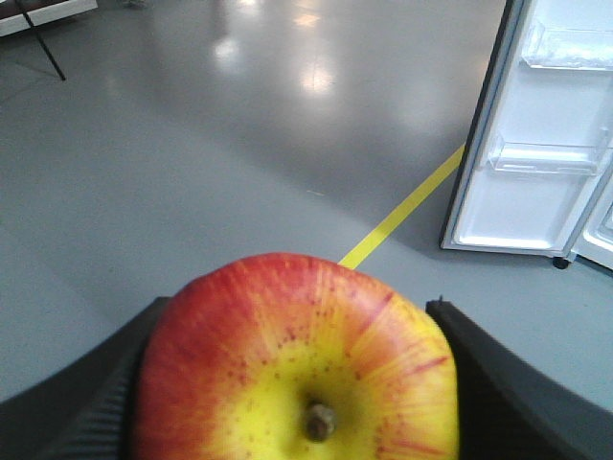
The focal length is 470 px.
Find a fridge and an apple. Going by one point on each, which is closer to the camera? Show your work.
Fridge: at (533, 191), depth ~ 133.3 cm
Apple: at (283, 356), depth ~ 9.0 cm
Compare the depths: 9.0 < 133.3
Answer: apple
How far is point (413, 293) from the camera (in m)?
1.443
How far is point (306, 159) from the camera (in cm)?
198.2
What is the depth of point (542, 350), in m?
1.301
